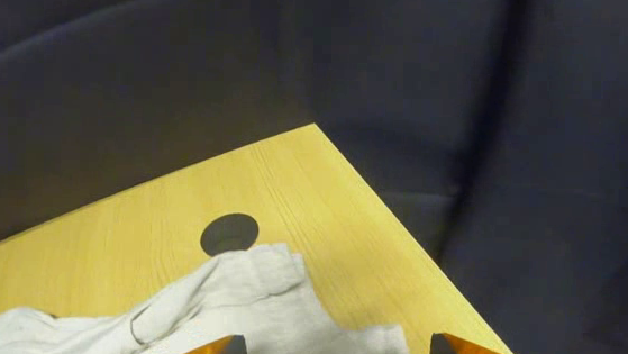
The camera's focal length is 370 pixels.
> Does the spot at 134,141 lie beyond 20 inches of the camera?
no
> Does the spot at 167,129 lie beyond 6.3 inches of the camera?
yes
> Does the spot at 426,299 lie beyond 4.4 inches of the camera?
yes
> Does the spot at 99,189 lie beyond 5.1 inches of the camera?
yes
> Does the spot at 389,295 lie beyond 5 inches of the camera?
yes
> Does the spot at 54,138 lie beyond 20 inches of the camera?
no
